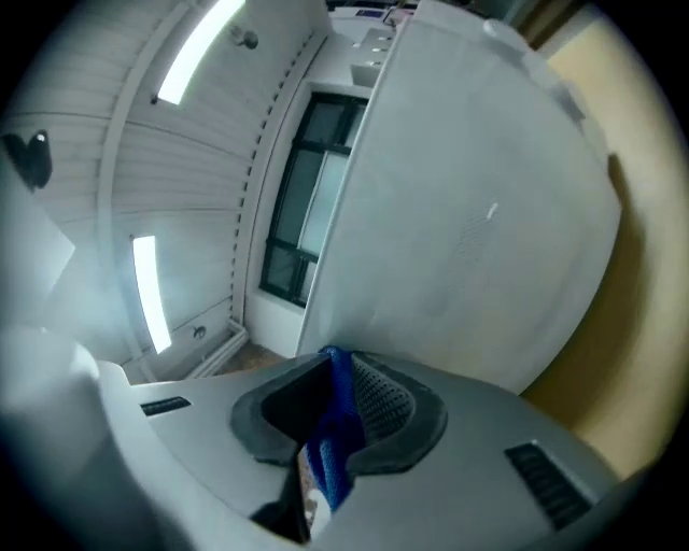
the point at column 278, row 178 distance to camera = 234.3 centimeters.
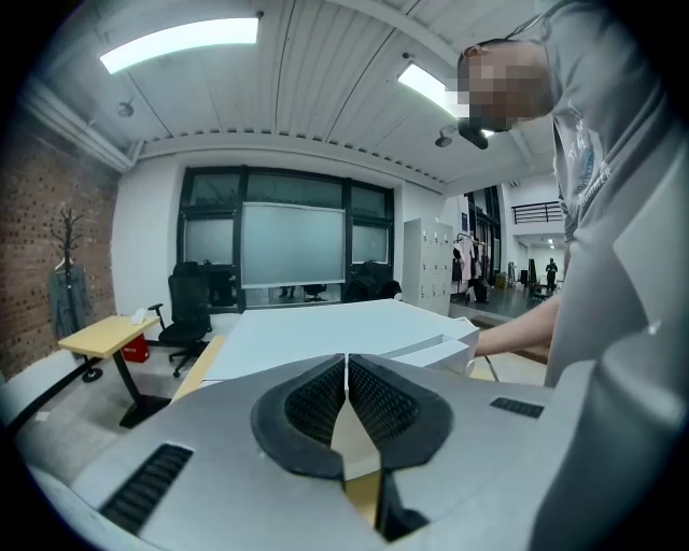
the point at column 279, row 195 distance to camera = 237.9 centimeters.
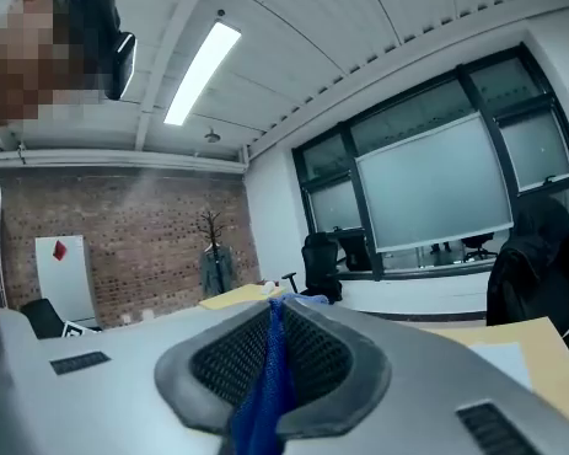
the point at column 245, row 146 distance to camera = 323.3 centimeters.
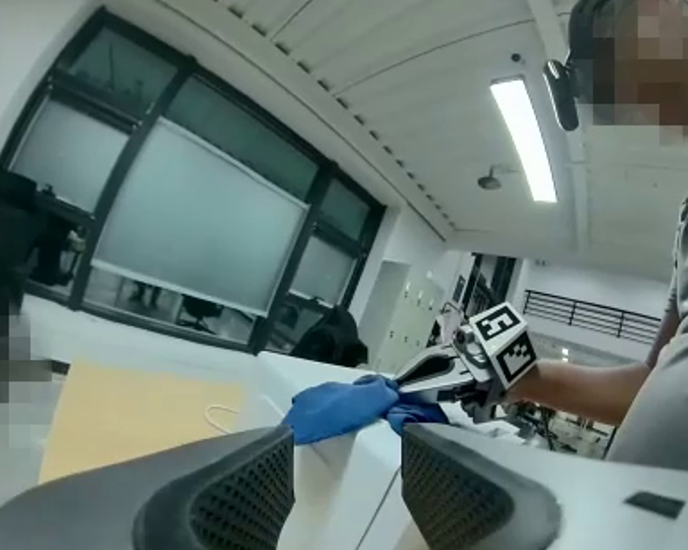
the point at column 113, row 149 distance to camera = 166.8 centimeters.
